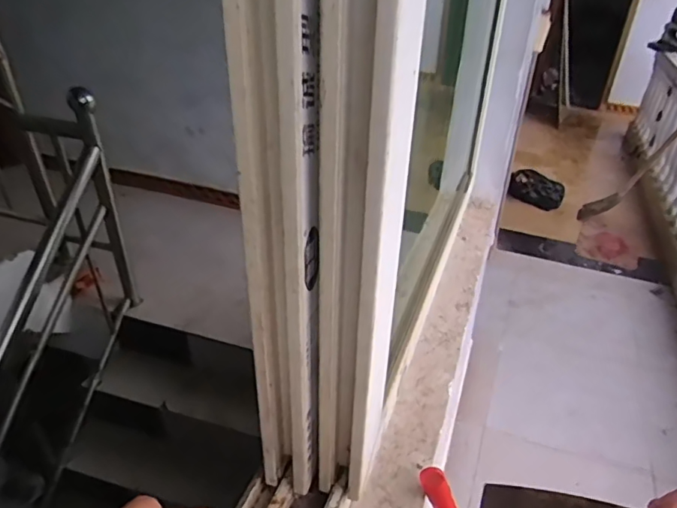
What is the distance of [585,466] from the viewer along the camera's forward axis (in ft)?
5.490

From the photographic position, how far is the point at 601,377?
1972 millimetres

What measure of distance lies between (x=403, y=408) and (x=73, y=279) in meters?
2.037

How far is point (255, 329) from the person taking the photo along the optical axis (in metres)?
0.353

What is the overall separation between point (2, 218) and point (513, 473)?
206.8cm

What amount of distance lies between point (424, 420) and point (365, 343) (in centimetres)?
26.1

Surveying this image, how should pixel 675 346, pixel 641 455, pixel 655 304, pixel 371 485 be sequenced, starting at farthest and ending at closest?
pixel 655 304, pixel 675 346, pixel 641 455, pixel 371 485

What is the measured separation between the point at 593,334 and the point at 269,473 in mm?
2162

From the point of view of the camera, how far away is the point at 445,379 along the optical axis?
1.976ft

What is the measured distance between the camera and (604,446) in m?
1.678

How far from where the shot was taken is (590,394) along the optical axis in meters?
1.876

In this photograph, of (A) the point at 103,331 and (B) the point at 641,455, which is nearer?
(B) the point at 641,455

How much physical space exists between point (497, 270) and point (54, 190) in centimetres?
193.8

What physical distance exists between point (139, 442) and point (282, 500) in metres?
1.995

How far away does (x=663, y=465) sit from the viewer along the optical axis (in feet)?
5.242

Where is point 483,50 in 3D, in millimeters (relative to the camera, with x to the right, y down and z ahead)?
(233, -316, 851)

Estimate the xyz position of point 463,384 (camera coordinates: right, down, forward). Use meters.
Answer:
(0.480, 0.499, 1.902)

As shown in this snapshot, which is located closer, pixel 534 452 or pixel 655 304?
pixel 534 452

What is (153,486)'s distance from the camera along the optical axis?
6.845ft

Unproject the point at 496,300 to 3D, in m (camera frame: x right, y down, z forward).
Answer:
(0.739, 0.215, 2.342)

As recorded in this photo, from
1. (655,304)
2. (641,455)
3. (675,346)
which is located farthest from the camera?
(655,304)

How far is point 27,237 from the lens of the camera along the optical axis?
2166mm

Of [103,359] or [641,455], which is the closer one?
[641,455]
